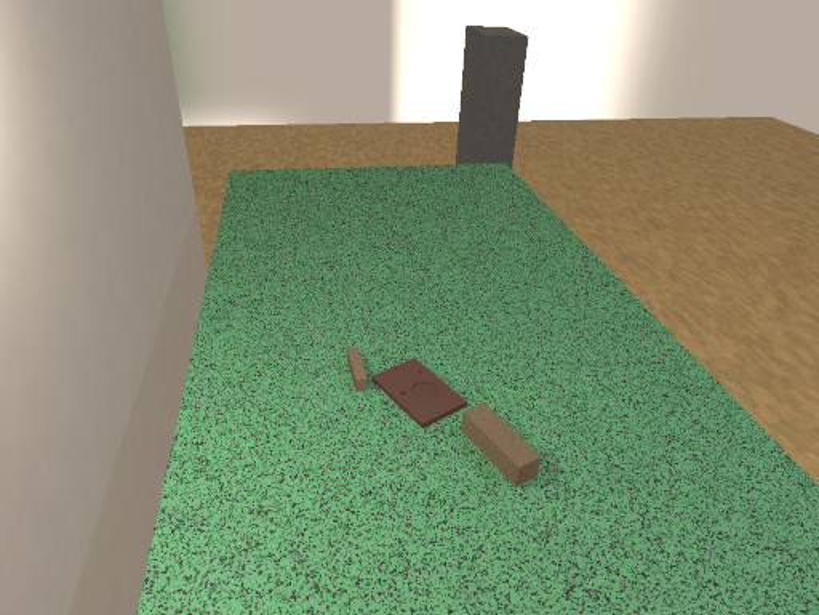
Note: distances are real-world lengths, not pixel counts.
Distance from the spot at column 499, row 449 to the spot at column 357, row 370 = 11 inches
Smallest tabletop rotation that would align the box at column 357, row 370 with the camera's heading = 16°
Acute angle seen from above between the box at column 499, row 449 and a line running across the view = 58°
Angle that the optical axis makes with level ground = 32°
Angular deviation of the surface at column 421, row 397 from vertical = 85°
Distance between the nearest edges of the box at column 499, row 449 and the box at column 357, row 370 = 7 inches
